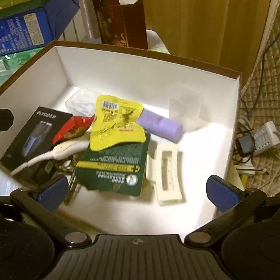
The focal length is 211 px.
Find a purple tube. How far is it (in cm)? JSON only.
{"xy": [161, 125], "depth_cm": 33.4}
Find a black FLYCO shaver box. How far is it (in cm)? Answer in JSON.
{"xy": [36, 136], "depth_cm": 31.3}
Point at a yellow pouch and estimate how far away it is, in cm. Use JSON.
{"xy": [118, 125], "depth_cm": 32.3}
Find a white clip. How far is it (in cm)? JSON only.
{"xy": [167, 179], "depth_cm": 27.5}
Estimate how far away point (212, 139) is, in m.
0.338
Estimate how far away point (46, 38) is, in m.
0.388
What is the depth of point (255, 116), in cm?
75.8
